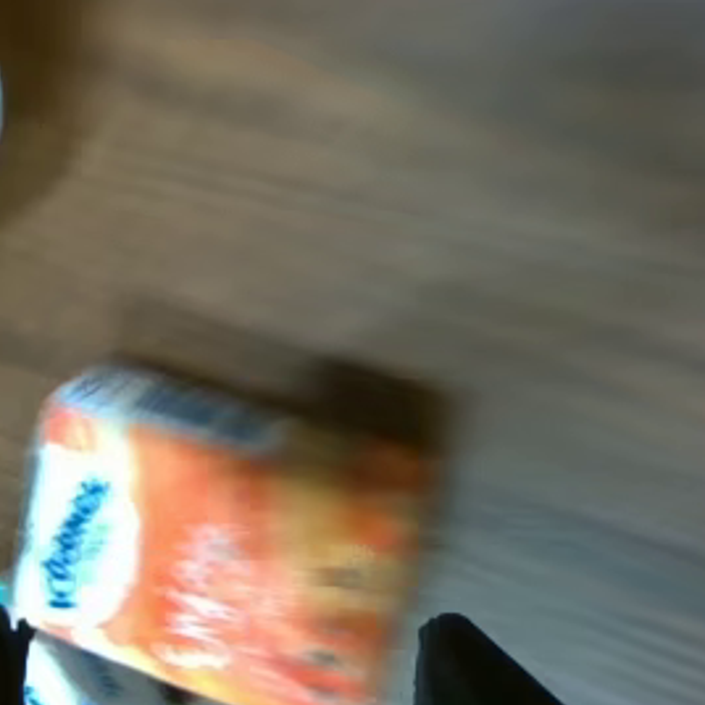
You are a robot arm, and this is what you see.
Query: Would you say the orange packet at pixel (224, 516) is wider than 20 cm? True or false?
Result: False
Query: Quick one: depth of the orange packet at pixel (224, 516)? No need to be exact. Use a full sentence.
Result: Looking through the camera, the orange packet at pixel (224, 516) is about 15 cm away.
